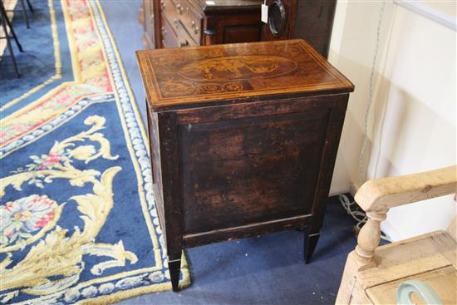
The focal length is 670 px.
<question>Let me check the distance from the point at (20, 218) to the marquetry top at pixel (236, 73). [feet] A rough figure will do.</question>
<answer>It comes to 3 feet.</answer>
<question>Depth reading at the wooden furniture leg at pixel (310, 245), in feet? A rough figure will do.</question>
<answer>Approximately 8 feet.</answer>
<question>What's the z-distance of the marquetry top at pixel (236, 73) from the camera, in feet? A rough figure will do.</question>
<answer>Approximately 7 feet.</answer>
